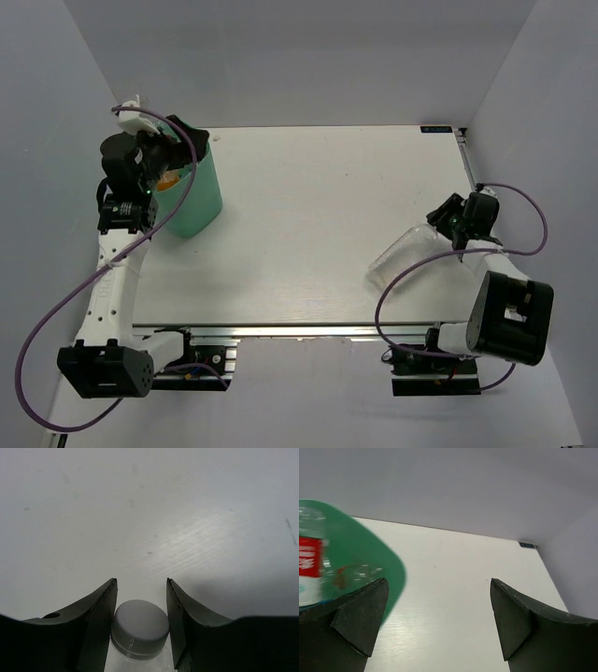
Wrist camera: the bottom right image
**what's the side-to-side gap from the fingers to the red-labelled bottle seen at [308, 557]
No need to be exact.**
Left by 17 cm

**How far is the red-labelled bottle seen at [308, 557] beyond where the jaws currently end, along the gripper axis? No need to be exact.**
7 cm

